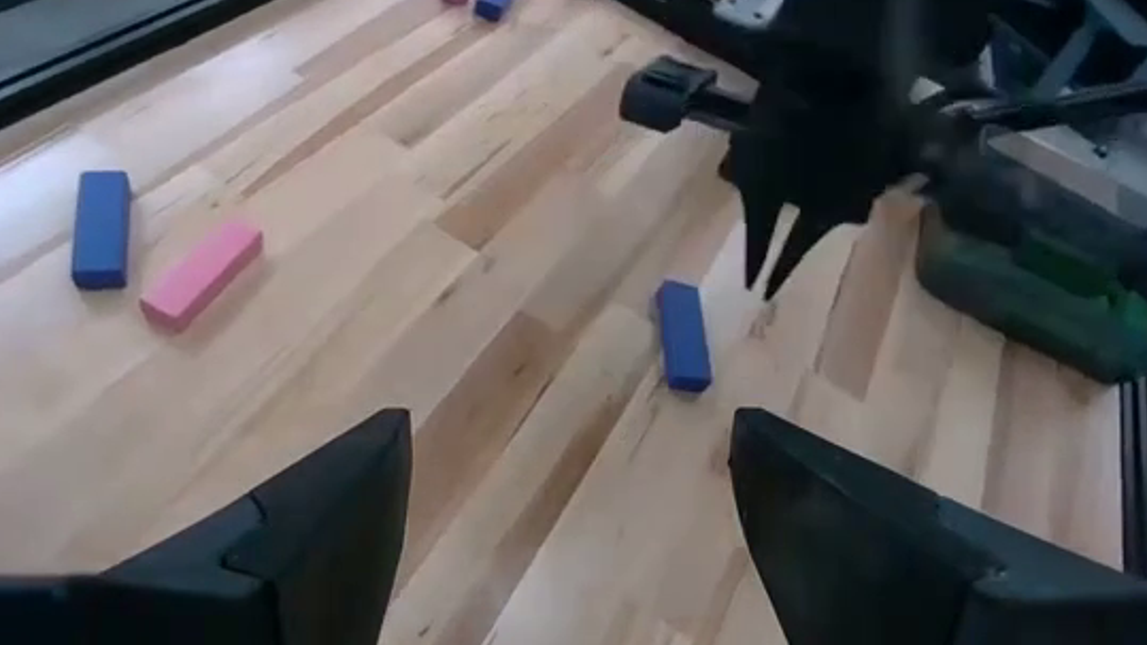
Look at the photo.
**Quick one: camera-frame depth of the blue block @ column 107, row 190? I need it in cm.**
Somewhere near 39.3 centimetres.

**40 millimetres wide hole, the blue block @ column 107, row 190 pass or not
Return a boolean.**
true

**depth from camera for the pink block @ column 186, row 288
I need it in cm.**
The camera is 37.1 centimetres from the pink block @ column 186, row 288.

